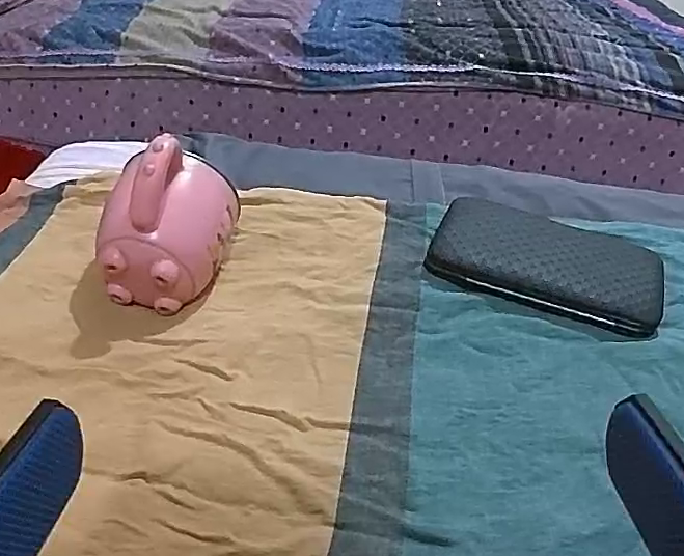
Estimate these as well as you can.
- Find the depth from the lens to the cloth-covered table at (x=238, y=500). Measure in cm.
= 25.4
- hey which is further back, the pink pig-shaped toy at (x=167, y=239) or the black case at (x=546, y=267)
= black case
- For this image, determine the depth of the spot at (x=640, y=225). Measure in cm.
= 44.8
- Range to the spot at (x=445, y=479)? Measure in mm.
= 272
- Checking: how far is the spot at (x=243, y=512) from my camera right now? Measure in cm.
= 24.8
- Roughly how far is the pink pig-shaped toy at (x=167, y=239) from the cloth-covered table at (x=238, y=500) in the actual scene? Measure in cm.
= 14.6
